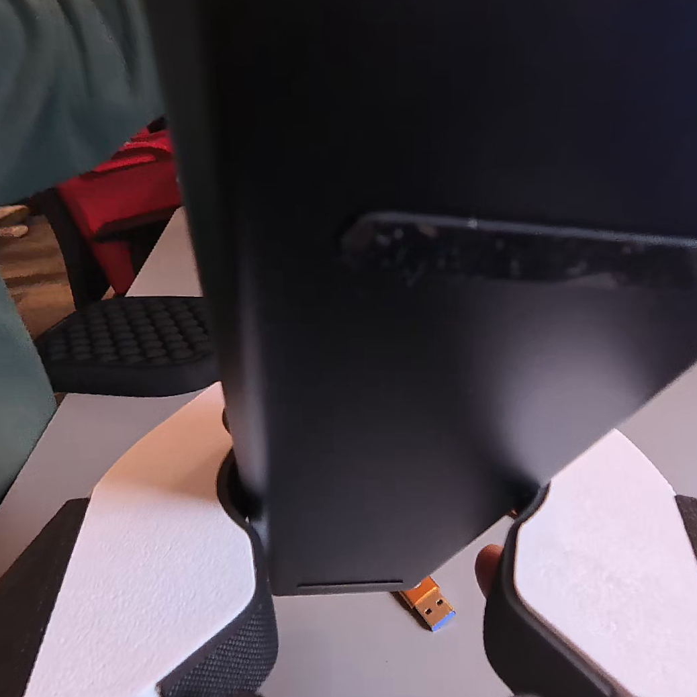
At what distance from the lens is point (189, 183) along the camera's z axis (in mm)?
45

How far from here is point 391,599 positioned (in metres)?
0.220

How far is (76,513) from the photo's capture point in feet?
0.285

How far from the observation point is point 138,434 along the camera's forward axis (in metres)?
0.353

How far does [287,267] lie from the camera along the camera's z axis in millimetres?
48

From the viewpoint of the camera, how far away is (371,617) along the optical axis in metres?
0.214

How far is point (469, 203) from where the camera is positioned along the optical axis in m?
0.043
